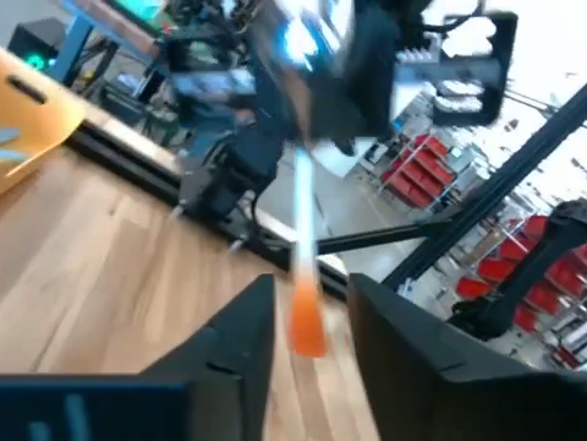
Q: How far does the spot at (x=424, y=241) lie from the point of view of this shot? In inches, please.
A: Estimated at 28.1 inches.
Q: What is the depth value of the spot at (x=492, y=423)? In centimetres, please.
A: Approximately 4.8 centimetres.
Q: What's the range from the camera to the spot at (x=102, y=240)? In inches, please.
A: It's 17.1 inches away.
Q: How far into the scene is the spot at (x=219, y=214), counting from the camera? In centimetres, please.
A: About 61.5 centimetres.
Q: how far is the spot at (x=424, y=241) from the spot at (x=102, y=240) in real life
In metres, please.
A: It's about 0.528 metres.
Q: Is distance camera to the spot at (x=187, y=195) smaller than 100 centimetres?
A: Yes.
